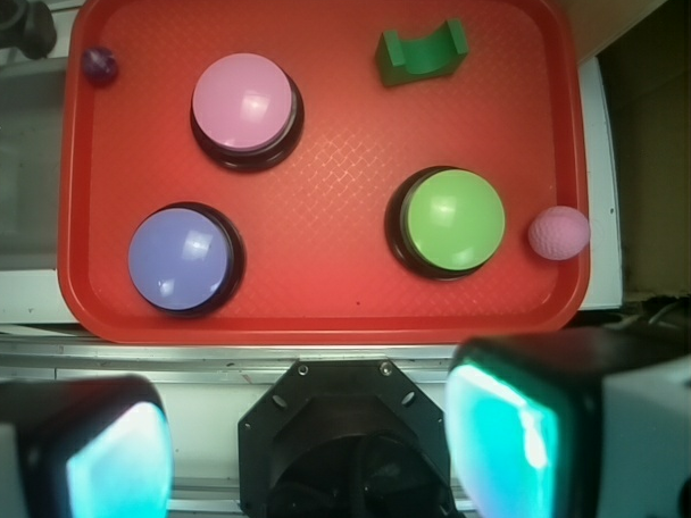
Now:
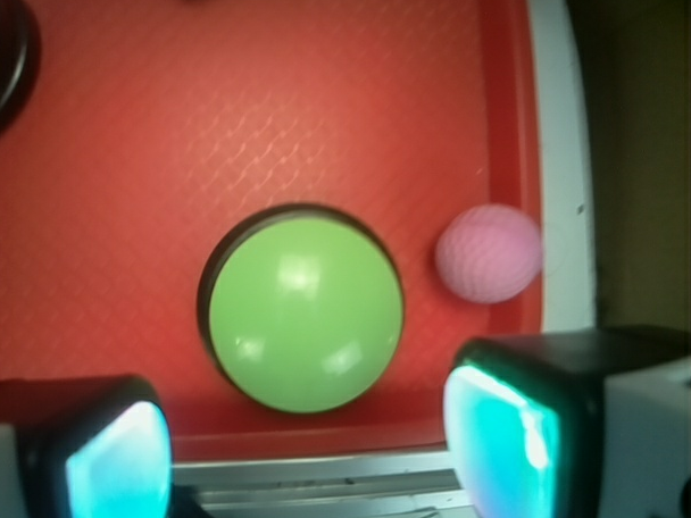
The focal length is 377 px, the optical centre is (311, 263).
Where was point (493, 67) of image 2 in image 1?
[559, 127]
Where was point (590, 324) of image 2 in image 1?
[619, 283]
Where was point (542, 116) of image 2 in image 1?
[588, 155]
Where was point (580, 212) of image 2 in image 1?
[611, 212]
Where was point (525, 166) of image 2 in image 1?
[578, 185]
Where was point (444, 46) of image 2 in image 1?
[530, 114]
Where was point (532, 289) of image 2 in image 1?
[584, 255]
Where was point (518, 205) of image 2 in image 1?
[575, 206]
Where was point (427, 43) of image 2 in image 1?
[520, 113]
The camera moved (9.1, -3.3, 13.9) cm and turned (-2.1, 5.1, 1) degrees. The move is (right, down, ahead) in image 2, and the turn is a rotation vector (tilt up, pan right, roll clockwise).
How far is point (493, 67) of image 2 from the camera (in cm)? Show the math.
In image 1: (559, 127)
Lens distortion: too large to triangulate
Estimated depth ≈ 17.8 cm
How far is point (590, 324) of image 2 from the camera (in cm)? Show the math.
In image 1: (619, 283)
Lens distortion: too large to triangulate
Estimated depth ≈ 18.8 cm
